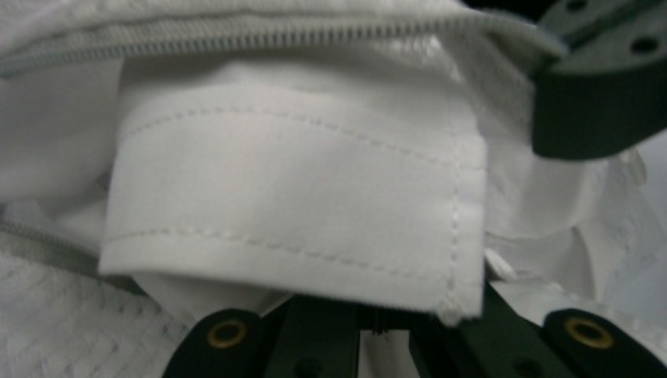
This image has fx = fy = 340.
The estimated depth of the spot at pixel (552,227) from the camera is 15.0 cm.
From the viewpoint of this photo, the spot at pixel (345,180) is 5.8 cm away.
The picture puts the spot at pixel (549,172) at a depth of 15.3 cm.
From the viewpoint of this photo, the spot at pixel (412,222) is 5.9 cm away.
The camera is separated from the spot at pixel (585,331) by 6.1 cm.
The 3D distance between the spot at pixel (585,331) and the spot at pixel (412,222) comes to 3.8 cm.
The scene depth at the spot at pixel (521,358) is 5.2 cm.
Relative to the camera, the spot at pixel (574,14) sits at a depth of 6.7 cm.
